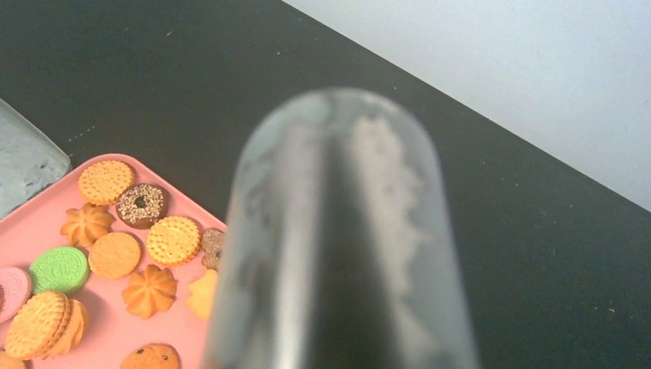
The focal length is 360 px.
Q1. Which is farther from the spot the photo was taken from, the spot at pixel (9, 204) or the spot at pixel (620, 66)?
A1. The spot at pixel (620, 66) sits farther back.

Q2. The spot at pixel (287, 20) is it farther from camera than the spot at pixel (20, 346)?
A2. Yes

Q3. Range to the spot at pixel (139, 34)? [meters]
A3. Maybe 0.47 meters.

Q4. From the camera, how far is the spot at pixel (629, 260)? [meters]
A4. It's roughly 0.43 meters from the lens.

